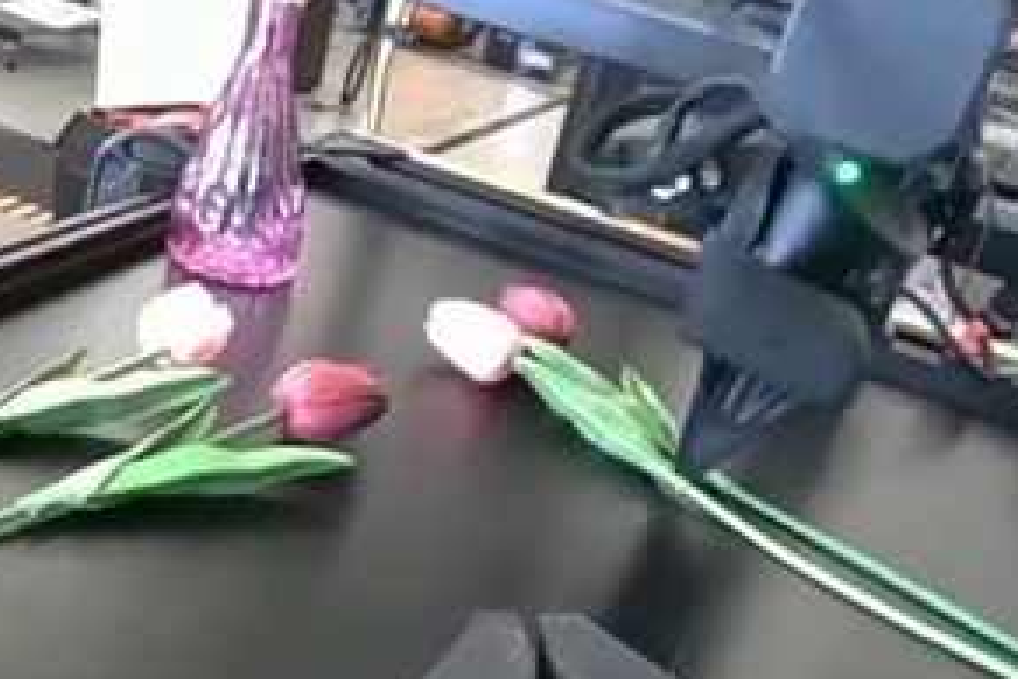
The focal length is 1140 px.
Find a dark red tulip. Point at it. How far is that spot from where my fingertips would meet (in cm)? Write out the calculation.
Where the fingertips would meet: pixel (539, 661), depth ≈ 11.0 cm
Dark red tulip: pixel (327, 393), depth ≈ 43.6 cm
Ahead = object depth - fingertip depth = 43.6 - 11.0 = 32.6 cm
Right of the fingertips ≈ -5.1 cm
Down from the fingertips ≈ -4.6 cm
Distance = √(ahead² + right² + down²) = √(32.6² + (-5.1)² + (-4.6)²) = 33.3 cm
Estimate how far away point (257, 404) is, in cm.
47.1
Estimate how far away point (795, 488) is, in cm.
52.3
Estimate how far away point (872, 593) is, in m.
0.452
